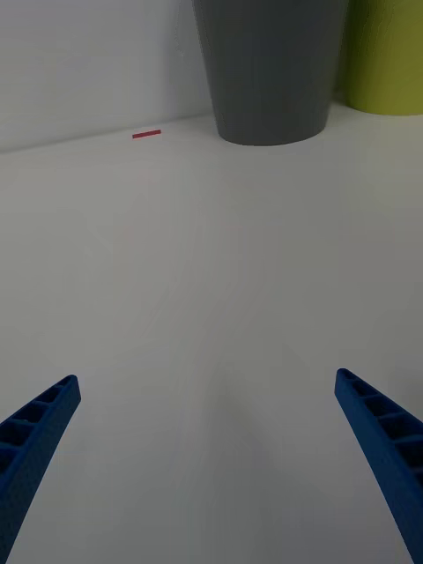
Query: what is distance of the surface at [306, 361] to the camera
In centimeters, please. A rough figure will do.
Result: 19cm
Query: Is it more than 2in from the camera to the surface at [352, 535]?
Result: yes
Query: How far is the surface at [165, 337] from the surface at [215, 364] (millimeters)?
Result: 41mm
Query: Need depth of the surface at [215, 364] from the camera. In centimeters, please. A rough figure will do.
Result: 20cm
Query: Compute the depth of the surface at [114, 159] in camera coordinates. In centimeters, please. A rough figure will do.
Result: 48cm
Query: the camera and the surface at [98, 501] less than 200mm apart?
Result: yes
